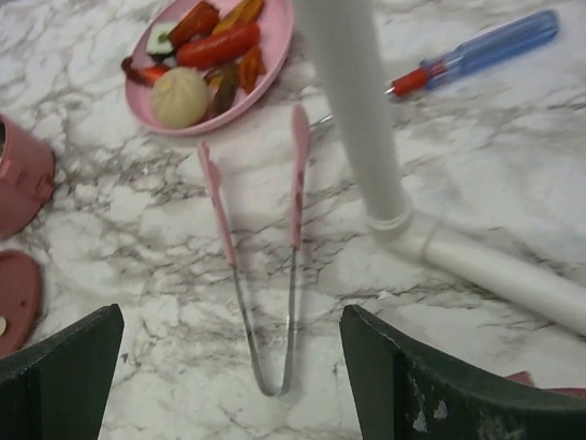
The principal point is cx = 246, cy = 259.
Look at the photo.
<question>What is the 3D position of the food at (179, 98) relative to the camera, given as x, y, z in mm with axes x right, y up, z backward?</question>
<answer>-61, 149, -386</answer>
